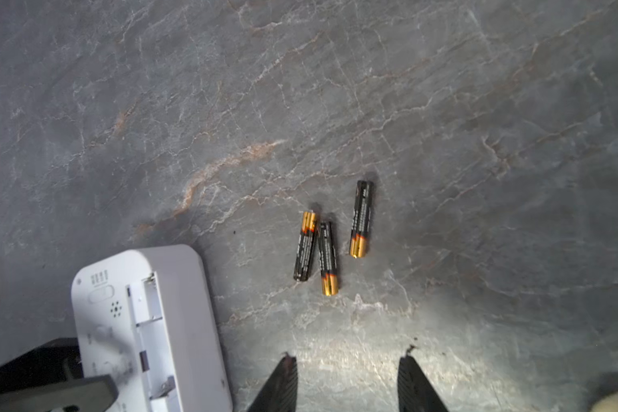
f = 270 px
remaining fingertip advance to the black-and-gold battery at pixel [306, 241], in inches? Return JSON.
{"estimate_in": 3.4}

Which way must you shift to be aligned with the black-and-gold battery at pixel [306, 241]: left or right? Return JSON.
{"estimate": "left"}

